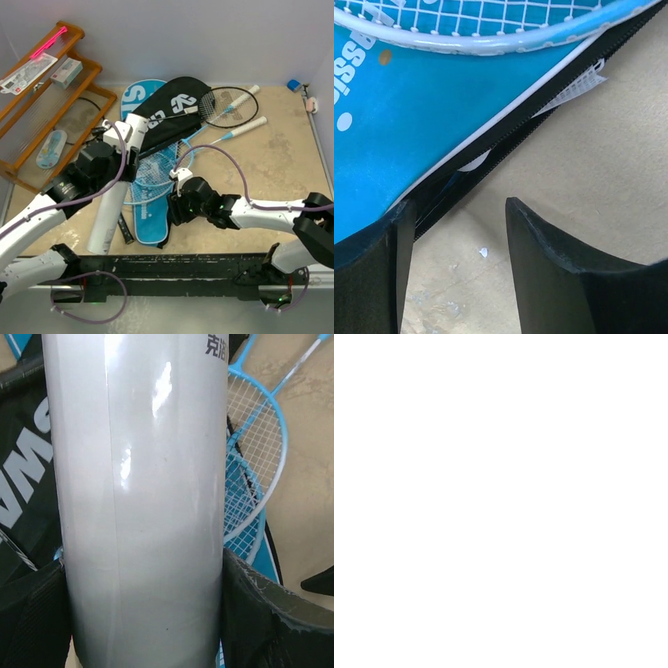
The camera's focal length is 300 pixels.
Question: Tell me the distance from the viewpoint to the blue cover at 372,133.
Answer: 0.142 metres

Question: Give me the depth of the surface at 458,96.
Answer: 0.134 metres

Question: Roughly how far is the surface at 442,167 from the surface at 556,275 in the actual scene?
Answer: 0.079 metres

